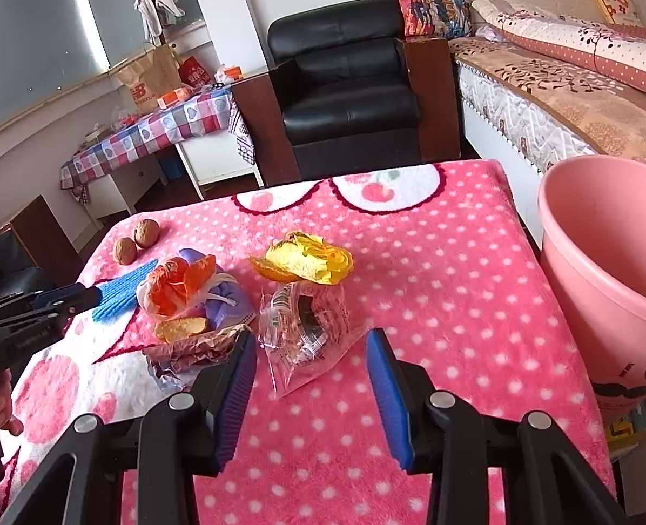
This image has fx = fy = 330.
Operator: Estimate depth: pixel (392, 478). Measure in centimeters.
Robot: That's 13.9 centimeters.
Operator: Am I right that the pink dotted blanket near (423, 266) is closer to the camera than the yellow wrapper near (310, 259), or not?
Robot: No
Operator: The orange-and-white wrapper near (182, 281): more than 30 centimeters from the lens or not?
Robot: No
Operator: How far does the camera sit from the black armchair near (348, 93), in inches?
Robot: 50.1 inches from the camera.
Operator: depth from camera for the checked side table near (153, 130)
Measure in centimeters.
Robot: I'd say 138.6 centimeters.
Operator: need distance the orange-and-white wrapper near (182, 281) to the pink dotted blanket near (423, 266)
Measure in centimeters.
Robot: Around 18.4 centimeters, point to point.
